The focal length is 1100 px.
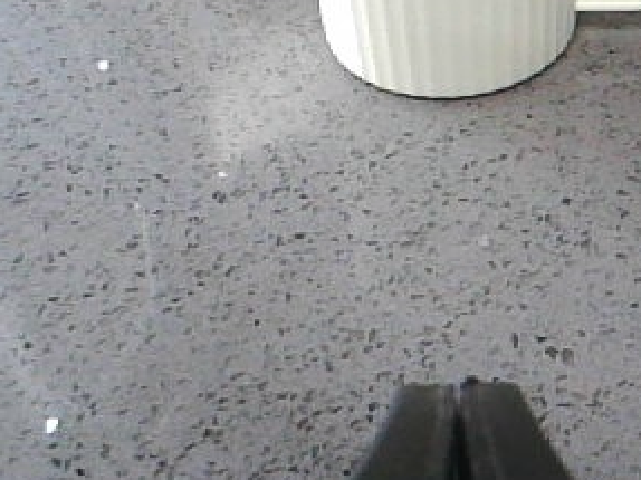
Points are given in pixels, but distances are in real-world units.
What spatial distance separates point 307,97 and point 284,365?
0.319 feet

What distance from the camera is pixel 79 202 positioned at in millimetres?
300

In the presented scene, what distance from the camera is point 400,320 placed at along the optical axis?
0.839 ft

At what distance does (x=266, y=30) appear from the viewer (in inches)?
13.60

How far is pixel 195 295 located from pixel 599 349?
3.83 inches

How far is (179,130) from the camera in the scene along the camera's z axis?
316mm

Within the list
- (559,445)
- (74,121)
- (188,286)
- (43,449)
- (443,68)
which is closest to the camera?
(559,445)

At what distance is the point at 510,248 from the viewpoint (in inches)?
10.49

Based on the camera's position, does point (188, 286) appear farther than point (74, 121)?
No

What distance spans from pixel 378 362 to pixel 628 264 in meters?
0.065

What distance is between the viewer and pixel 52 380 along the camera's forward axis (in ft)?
0.851

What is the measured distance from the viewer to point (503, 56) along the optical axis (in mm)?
299

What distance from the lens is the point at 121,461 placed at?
0.241 metres

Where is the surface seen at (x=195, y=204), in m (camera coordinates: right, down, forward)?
(-0.032, -0.009, 0.294)

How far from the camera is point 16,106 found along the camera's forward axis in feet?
1.094

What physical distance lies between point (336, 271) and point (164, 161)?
6.6 cm

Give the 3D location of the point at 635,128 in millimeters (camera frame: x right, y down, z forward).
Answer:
(85, -30, 290)

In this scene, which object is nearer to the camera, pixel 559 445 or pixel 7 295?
pixel 559 445

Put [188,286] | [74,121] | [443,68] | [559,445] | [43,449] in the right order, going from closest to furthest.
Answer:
[559,445] < [43,449] < [188,286] < [443,68] < [74,121]

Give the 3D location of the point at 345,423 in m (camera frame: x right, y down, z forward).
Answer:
(0.005, 0.039, 0.238)

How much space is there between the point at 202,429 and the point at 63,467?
0.095 ft

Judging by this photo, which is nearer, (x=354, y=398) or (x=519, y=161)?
(x=354, y=398)
